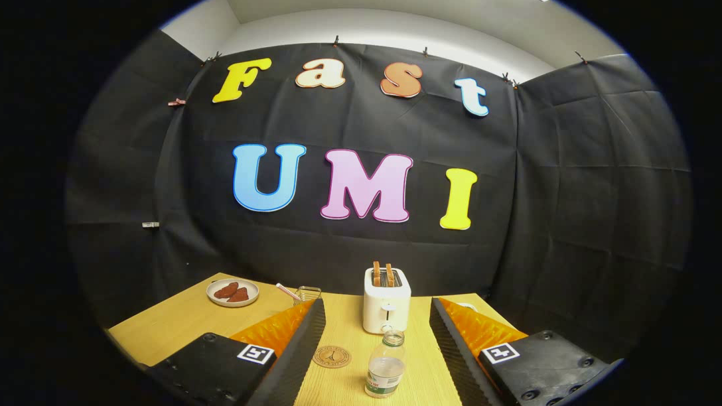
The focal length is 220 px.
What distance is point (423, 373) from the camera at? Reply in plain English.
The picture puts point (423, 373) at a depth of 307 mm.
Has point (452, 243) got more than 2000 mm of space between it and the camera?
No.
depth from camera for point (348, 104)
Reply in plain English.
The z-distance from the camera to point (348, 104) is 810 mm.
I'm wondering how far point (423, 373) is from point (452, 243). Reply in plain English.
The distance from point (452, 243) to point (423, 373) is 622 mm.
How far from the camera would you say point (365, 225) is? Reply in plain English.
Seen from the camera, point (365, 225) lies at a depth of 815 mm.
